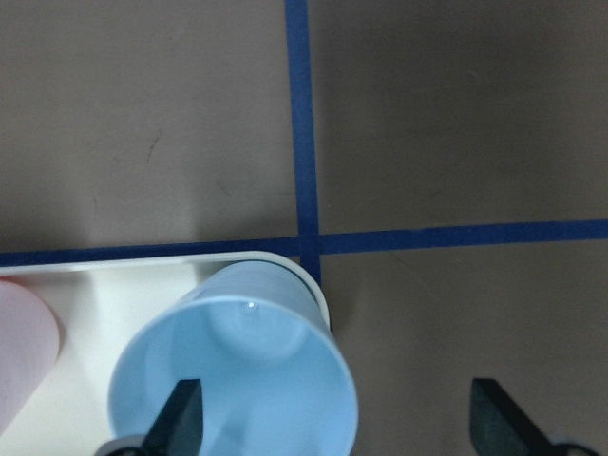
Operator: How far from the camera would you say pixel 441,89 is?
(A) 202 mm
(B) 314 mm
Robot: (A) 202 mm
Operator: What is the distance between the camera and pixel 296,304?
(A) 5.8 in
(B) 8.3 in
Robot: (A) 5.8 in
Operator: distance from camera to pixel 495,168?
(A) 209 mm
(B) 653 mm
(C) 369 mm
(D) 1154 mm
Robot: (A) 209 mm
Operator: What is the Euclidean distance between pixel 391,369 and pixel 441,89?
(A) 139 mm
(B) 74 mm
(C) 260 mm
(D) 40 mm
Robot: (A) 139 mm
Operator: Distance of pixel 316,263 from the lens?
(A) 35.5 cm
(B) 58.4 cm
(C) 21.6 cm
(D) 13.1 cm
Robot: (C) 21.6 cm
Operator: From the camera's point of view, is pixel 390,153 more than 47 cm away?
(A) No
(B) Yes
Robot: (A) No
